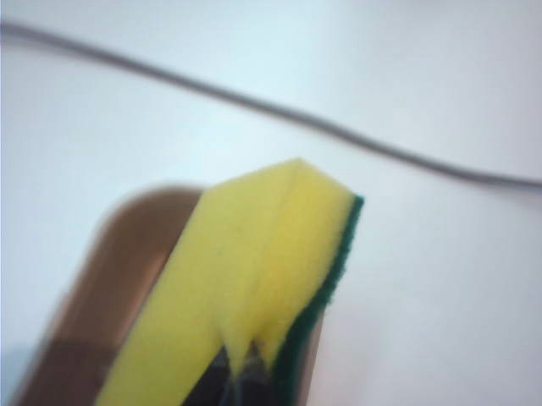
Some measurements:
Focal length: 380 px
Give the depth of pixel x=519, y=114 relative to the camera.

It's 34.7 cm away.

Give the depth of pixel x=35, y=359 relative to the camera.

It's 15.5 cm away.

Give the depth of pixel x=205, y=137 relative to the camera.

It's 26.3 cm away.

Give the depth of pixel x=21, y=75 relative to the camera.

It's 25.0 cm away.

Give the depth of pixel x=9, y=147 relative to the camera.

It's 22.9 cm away.

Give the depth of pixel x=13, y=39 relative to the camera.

It's 26.0 cm away.

